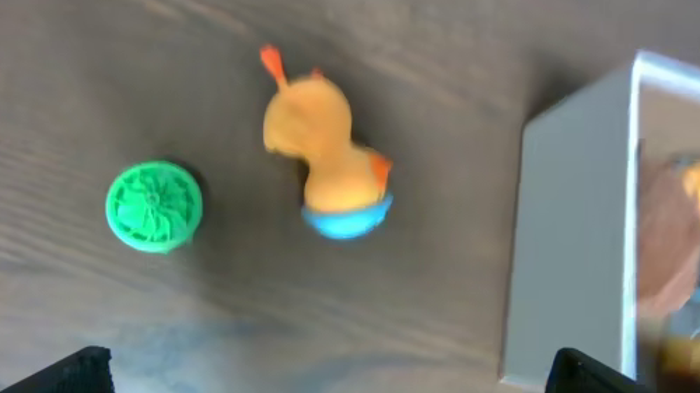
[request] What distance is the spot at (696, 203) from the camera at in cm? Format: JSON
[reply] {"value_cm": 29}
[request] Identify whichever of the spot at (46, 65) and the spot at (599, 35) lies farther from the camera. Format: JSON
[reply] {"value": "spot at (599, 35)"}
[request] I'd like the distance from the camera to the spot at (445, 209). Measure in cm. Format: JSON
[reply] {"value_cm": 32}
